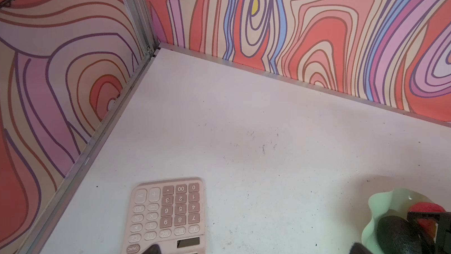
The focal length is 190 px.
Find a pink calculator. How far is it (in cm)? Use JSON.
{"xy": [167, 204], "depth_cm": 31.6}
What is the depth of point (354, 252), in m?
0.090
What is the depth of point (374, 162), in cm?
44.6
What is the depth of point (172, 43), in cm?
52.2
